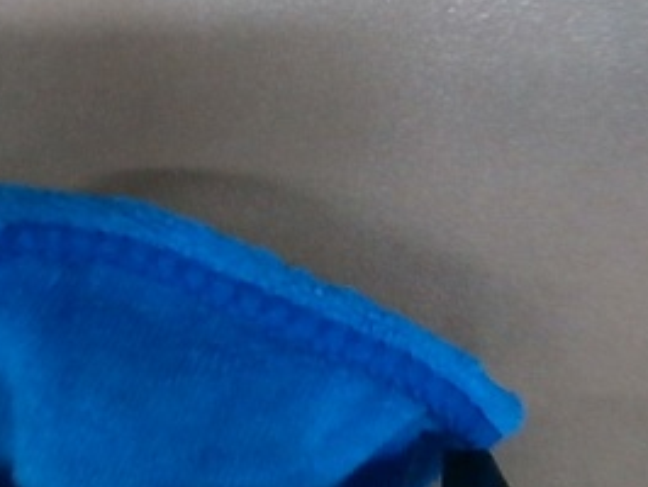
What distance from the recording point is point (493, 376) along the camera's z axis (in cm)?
16.9

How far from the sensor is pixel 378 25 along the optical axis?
0.152 m

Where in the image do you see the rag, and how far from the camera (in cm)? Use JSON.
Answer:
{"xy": [166, 398], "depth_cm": 14.1}

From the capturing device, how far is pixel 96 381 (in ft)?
0.461

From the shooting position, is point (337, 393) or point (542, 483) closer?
point (337, 393)

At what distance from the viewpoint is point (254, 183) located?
15.7 cm

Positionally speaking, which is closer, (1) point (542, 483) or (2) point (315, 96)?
(2) point (315, 96)

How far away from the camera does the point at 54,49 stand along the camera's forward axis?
0.489ft

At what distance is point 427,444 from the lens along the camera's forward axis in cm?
15.1

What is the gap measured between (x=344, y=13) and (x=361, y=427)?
65mm

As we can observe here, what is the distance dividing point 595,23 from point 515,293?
0.154 ft

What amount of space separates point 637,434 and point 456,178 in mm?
56

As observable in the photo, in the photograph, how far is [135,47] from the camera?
0.492ft

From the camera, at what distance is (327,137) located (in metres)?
0.156

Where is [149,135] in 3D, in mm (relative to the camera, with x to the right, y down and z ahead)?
(-29, -18, 154)

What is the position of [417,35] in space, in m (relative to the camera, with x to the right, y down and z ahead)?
(0.015, -0.034, 0.153)

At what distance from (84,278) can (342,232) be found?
0.045 meters
